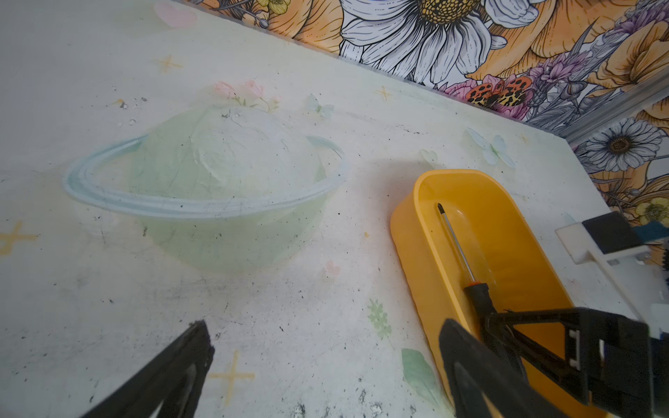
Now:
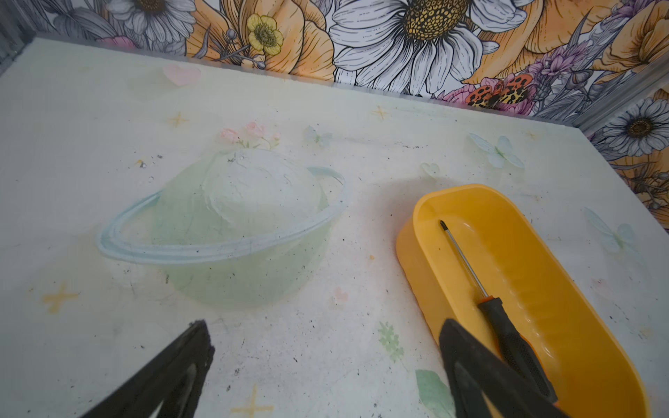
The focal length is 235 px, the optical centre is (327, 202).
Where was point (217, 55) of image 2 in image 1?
[217, 4]
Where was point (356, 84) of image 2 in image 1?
[362, 61]
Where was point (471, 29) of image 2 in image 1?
[484, 20]
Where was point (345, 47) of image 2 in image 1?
[355, 18]
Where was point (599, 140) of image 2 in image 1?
[581, 153]
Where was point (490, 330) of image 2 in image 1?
[473, 314]
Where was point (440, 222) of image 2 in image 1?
[437, 204]
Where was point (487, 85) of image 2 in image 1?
[489, 83]
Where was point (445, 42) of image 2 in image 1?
[456, 29]
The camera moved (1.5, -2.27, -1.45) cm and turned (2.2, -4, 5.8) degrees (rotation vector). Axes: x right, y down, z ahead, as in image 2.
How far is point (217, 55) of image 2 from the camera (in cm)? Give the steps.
Same point in image 1: (217, 4)
Lens distortion: small, but non-square pixels can throw off triangulation
Estimated depth ≈ 41.7 cm
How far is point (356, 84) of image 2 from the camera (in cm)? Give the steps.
Same point in image 1: (362, 61)
Lens distortion: small, but non-square pixels can throw off triangulation
Estimated depth ≈ 48.4 cm
